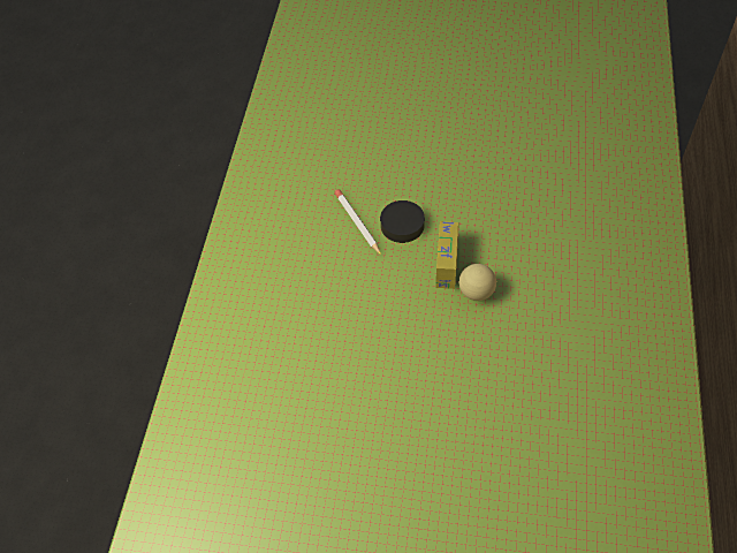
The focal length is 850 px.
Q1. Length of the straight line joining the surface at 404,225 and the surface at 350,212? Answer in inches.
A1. 3

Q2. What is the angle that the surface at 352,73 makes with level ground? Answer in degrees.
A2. 0

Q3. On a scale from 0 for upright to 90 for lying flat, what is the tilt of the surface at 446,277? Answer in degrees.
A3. 0

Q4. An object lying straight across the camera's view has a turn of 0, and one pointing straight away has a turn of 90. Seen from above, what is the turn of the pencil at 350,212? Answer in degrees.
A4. 62

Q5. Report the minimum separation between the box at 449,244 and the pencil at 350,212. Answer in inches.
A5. 3

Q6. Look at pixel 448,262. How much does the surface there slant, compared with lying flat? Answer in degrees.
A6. 1

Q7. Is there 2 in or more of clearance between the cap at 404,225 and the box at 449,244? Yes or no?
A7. no

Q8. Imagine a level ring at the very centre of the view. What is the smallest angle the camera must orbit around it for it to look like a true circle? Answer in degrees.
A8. 35

